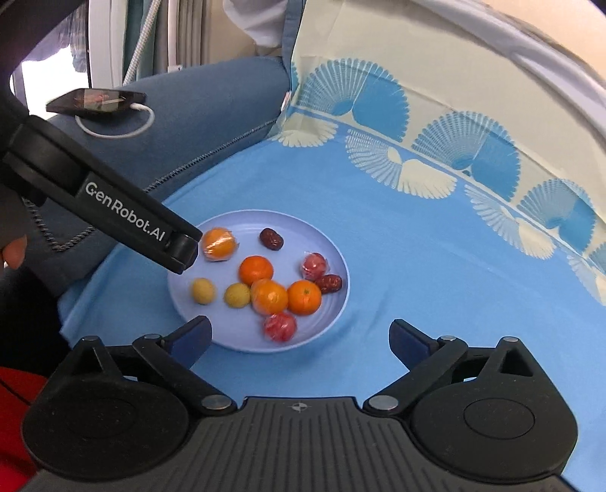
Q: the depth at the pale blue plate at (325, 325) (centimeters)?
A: 26.9 centimeters.
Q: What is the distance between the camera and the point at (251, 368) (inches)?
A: 9.7 inches.
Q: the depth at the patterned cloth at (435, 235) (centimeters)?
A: 43.6 centimeters.
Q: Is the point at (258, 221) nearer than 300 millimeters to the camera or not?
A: No.
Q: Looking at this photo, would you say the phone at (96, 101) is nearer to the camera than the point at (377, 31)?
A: Yes.
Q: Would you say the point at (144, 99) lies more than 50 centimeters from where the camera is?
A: No.
